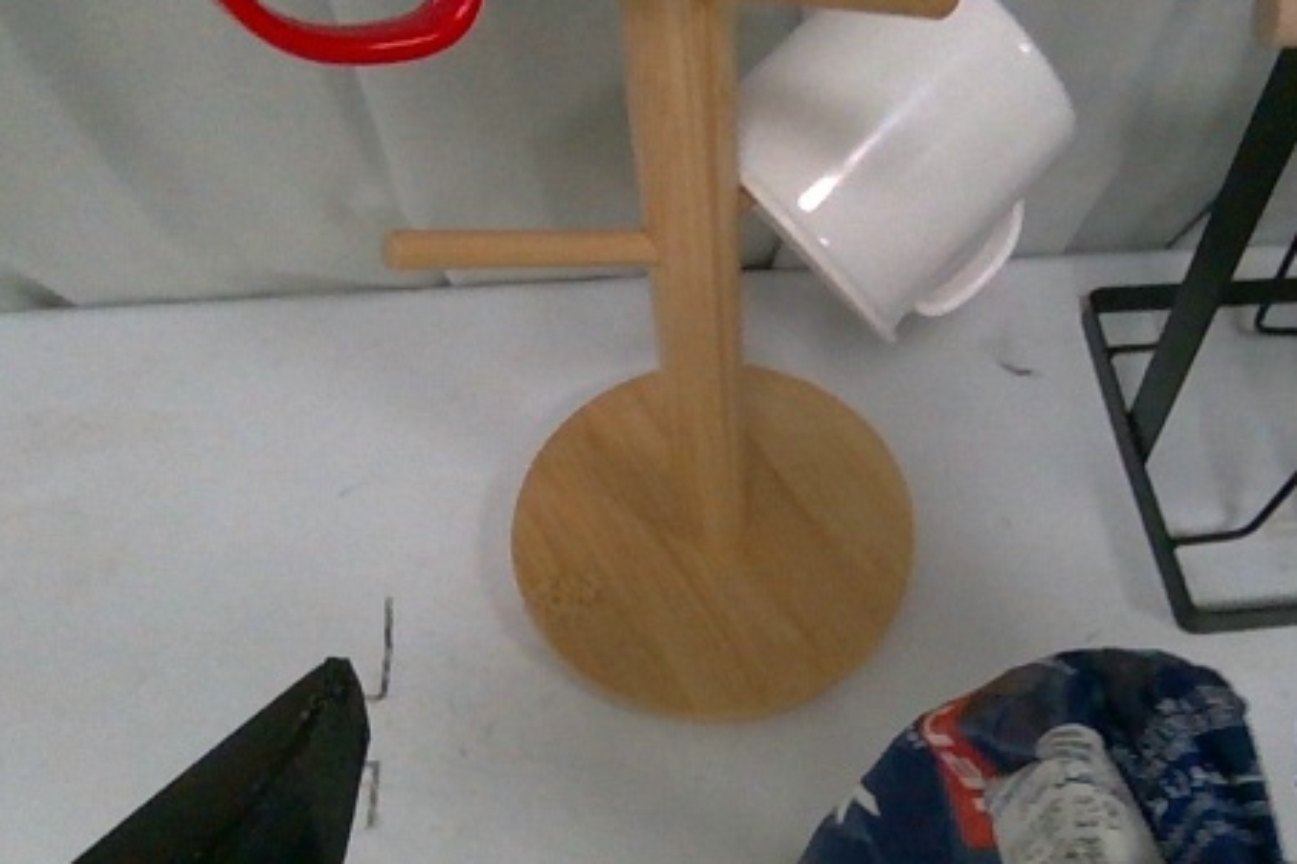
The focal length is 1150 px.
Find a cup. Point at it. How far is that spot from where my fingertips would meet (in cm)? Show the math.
Where the fingertips would meet: at (806, 675), depth ≈ 10.2 cm
Cup: at (893, 136), depth ≈ 24.5 cm
Ahead = object depth - fingertip depth = 24.5 - 10.2 = 14.3 cm
Right of the fingertips ≈ 3.1 cm
Down from the fingertips ≈ -8.5 cm
Total distance = √(ahead² + right² + down²) = √(14.3² + 3.1² + (-8.5)²) = 16.9 cm
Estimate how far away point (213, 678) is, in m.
0.350
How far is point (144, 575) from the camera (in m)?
0.372
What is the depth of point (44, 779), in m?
0.334
